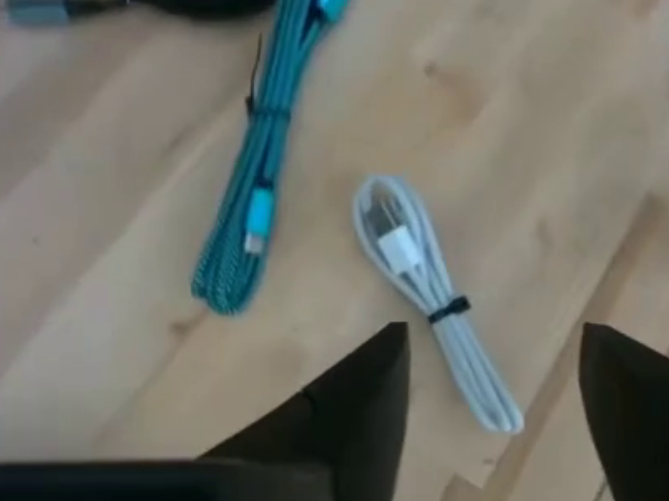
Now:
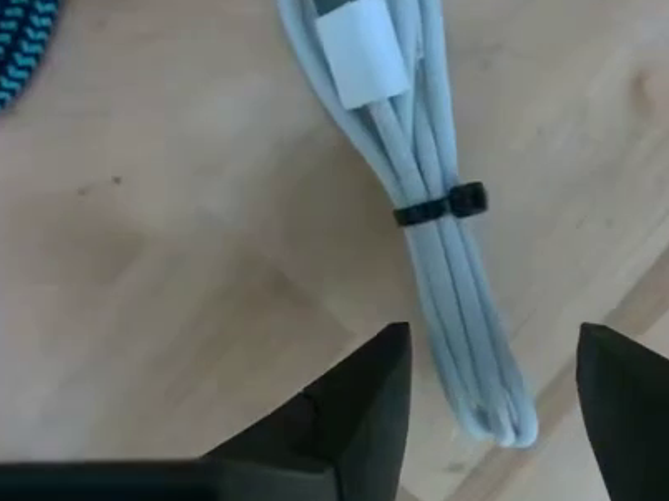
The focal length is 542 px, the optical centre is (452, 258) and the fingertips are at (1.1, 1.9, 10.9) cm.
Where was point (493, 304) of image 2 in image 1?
[484, 354]
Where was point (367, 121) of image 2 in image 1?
[406, 278]
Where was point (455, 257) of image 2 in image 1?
[459, 334]
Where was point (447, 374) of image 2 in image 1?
[471, 398]
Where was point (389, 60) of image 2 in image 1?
[411, 251]
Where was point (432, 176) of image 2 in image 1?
[441, 297]
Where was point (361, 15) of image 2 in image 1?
[397, 236]
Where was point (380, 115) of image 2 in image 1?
[412, 274]
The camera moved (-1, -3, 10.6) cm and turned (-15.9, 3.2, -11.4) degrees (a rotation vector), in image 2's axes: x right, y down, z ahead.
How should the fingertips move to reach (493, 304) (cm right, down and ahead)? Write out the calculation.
Same point in image 1: (484, 354)
Lens distortion: small
With the camera's turn undone = (484, 354) rotated by (15.9, -3.2, 11.4) degrees = (449, 205)
Shift in y = 205 - 304 = -99 px
Pixels from centre = 205 - 258 = -53 px
Depth = (focal length * move down - pixels from centre * move ahead) / shift = (542 * (-3) - (-53) * 10.6) / (-99) = (-1626 - (-561.8)) / (-99) = -1064.2 / (-99) = 10.7 cm
Right of the camera = (x - centre x) * depth / focal length = (493 - 452) * 10.7 / 542 = 0.8 cm
Down from the camera = (y - centre y) * depth / focal length = (304 - 258) * 10.7 / 542 = 0.9 cm
Offset = (right, down, depth) - fingertips = (0.8, 0.9, 10.7) - (1.1, 1.9, 10.9) = (-0.3, -1.0, -0.2) cm
Is that point where the fingertips would close? yes
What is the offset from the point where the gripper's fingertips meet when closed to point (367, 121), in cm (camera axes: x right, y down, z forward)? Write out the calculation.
Same point in image 1: (406, 278)
Lens distortion: small, but the parallax is too slight for a reliable depth
Estimated depth ≈ 10.4 cm
Right of the camera = (x - centre x) * depth / focal length = (367 - 452) * 10.4 / 542 = -1.6 cm
Down from the camera = (y - centre y) * depth / focal length = (121 - 258) * 10.4 / 542 = -2.6 cm
Offset = (right, down, depth) - fingertips = (-1.6, -2.6, 10.4) - (1.1, 1.9, 10.9) = (-2.7, -4.5, -0.5) cm
Is that point where the fingertips would close? no
